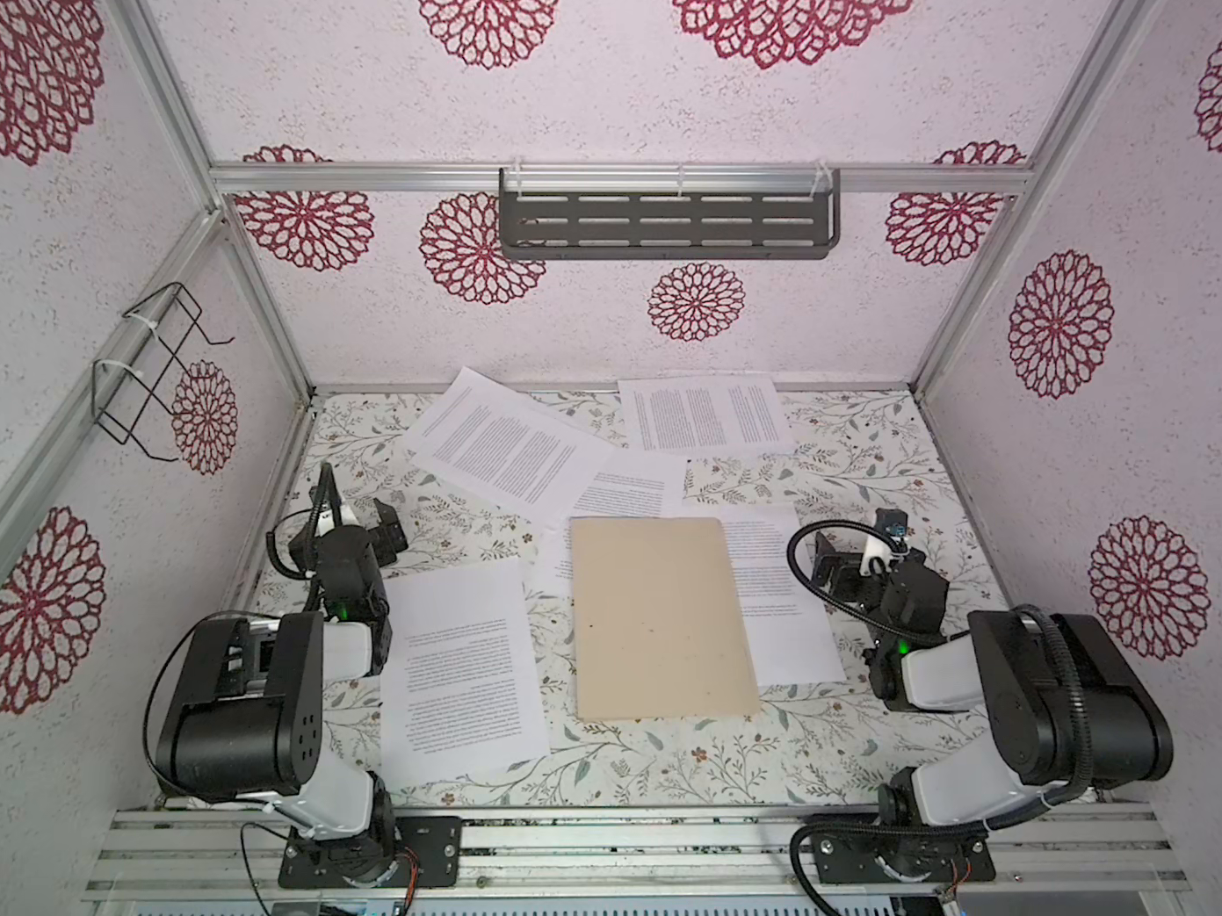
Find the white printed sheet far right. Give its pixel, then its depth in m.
(727, 417), 1.194 m
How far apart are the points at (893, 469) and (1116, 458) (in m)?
0.321
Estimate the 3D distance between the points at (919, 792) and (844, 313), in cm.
79.1
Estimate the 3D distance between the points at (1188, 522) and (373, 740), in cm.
100.0
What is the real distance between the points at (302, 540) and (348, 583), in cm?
16.0
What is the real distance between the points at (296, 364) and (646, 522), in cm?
70.8
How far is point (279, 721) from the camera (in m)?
0.459
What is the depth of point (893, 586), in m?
0.739
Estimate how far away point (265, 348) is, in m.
1.160
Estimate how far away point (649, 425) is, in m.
1.183
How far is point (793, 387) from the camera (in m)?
1.250
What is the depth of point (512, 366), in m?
1.250
